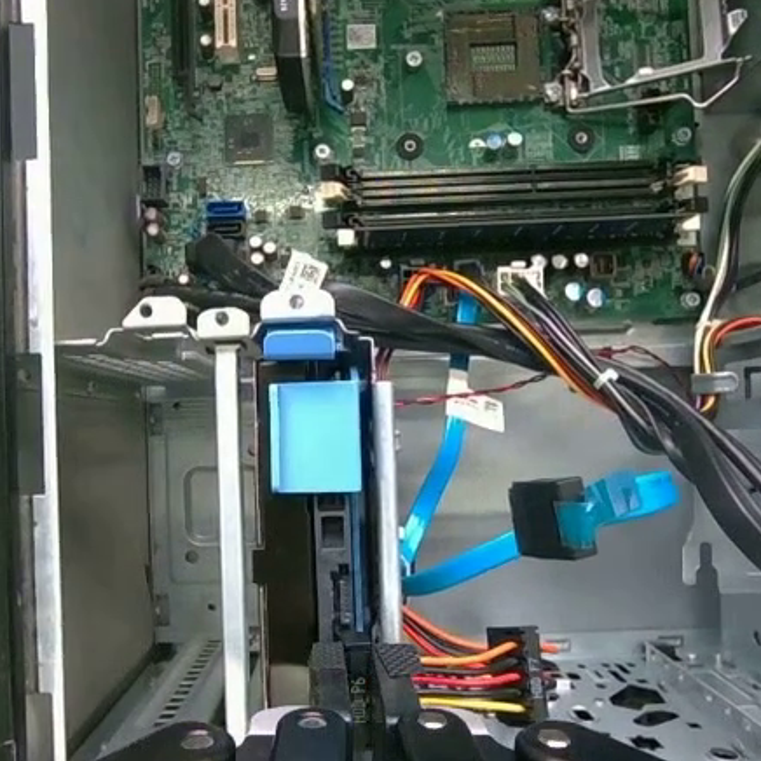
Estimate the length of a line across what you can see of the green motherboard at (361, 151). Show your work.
True size ≈ 24.2 cm
Opposite edges: (142, 151), (695, 151)
Size in pixels = 695 - 142 = 553 px
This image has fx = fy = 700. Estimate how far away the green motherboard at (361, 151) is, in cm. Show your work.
Depth = focal length * true size / size in pixels = 700 * 24.2 / 553 = 30.6 cm
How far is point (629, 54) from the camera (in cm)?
30.0
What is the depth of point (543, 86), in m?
0.301
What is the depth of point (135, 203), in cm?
29.2
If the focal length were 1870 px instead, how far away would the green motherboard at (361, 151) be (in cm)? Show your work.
Depth = focal length * true size / size in pixels = 1870 * 24.2 / 553 = 81.8 cm
